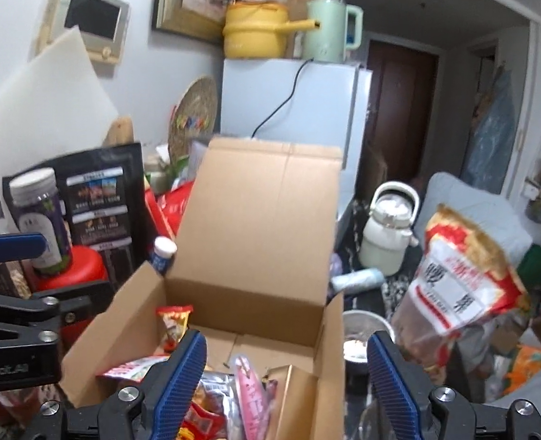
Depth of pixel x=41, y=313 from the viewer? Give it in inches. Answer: 3.5 in
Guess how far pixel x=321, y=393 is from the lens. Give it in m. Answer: 0.247 m
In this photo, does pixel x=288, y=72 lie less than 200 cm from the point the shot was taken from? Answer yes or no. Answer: yes
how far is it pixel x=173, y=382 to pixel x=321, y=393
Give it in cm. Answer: 21.6 cm
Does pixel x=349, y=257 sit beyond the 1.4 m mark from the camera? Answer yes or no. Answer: no
